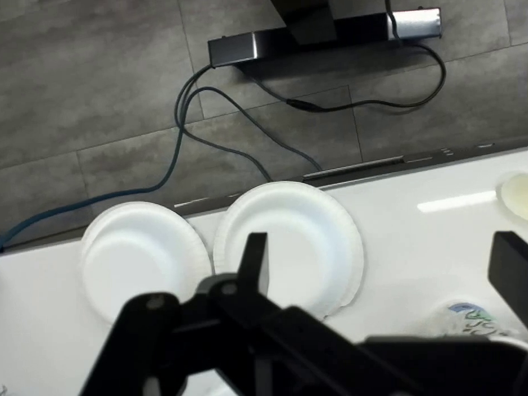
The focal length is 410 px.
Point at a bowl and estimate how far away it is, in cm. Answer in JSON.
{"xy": [301, 249], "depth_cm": 38.0}
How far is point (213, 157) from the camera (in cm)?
126.7
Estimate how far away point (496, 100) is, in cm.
110.9
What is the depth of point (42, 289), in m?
0.48
